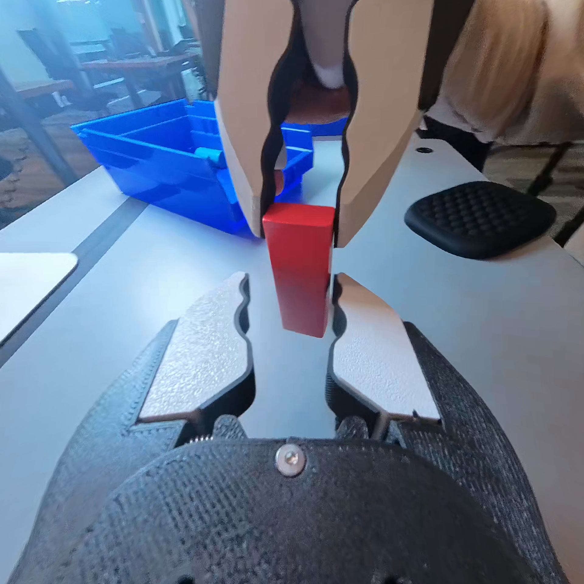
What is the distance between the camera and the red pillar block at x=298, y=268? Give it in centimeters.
11.8 cm.
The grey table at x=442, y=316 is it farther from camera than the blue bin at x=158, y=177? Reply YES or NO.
NO.
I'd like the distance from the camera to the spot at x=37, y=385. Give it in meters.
0.199 m.
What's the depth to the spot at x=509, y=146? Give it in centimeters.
255.9 cm.
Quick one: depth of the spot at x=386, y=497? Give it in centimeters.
4.5 cm.
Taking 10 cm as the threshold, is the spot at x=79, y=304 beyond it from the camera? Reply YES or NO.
YES.
